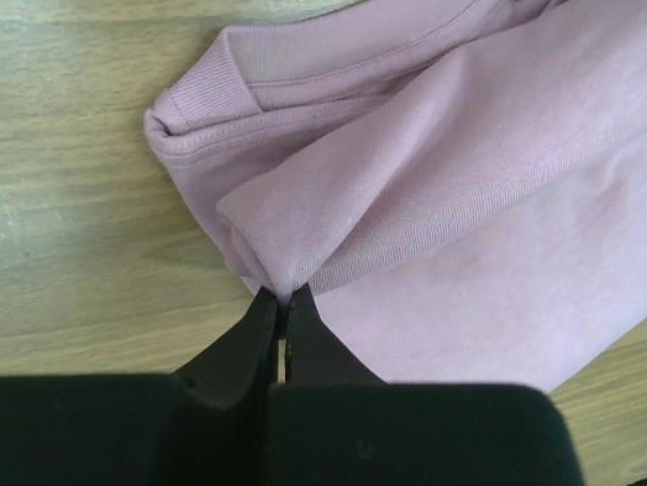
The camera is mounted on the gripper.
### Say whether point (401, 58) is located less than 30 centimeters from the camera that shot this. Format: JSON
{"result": true}

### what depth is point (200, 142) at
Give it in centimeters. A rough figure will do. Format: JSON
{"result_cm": 15}

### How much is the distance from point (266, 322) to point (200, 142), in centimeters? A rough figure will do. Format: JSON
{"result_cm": 7}

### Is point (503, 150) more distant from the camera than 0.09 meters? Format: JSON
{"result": true}

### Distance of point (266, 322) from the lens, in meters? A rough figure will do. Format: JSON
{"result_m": 0.11}

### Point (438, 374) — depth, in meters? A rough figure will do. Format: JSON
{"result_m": 0.22}

